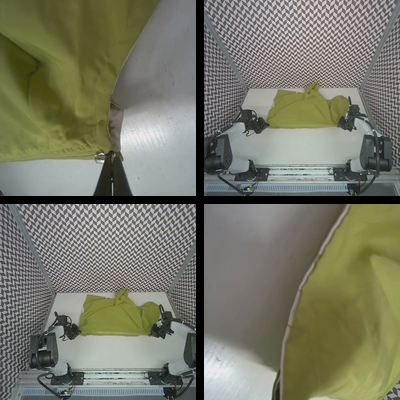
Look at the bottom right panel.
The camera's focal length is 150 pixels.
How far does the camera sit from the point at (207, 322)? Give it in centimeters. The camera is 8.4 centimeters from the point at (207, 322).
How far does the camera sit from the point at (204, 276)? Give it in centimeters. The camera is 7.7 centimeters from the point at (204, 276).
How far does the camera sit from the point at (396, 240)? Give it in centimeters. The camera is 18.4 centimeters from the point at (396, 240).
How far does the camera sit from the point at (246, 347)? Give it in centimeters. The camera is 11.5 centimeters from the point at (246, 347).
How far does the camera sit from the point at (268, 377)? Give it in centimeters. The camera is 14.6 centimeters from the point at (268, 377).
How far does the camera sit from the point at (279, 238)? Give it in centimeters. The camera is 10.8 centimeters from the point at (279, 238).
